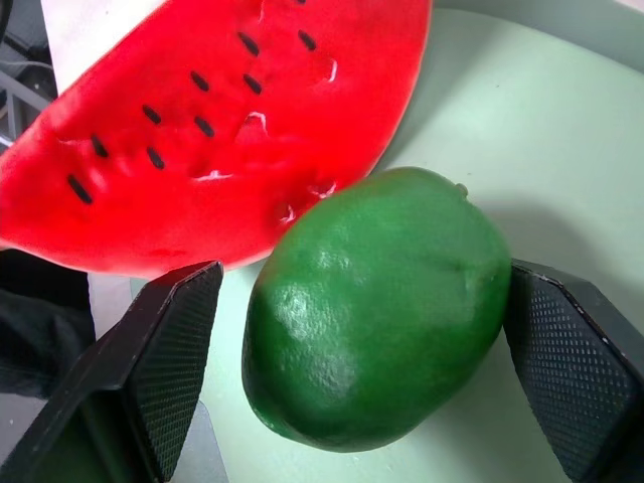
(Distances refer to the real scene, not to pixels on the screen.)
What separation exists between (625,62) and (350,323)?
0.369 ft

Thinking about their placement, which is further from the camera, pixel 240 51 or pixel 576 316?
pixel 240 51

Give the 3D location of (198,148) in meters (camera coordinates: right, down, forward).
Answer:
(-0.034, -0.027, 0.114)

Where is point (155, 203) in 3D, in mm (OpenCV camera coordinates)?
(-47, -11, 115)

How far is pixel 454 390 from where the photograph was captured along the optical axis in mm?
80

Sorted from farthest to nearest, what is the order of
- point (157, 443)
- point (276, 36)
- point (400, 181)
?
point (276, 36) → point (400, 181) → point (157, 443)

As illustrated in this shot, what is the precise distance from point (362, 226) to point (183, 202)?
6.2cm

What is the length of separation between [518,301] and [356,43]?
85 mm

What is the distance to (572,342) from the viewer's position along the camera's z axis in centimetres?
6.9

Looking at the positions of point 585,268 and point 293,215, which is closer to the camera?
point 585,268

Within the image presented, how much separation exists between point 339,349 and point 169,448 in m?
0.04

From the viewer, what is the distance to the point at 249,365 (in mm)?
87

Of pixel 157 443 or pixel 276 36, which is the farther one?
pixel 276 36

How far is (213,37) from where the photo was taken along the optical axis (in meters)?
0.11

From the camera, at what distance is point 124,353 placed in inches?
2.37

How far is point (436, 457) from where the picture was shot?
0.312 ft

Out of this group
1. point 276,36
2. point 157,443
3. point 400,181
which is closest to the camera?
point 157,443

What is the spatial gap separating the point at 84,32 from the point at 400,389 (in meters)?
0.37

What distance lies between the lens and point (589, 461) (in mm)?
65

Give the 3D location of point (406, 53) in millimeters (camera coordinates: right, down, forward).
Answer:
(28, -59, 123)

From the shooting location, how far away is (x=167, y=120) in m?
0.11

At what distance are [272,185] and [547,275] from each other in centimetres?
8.0

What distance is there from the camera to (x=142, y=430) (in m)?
0.06
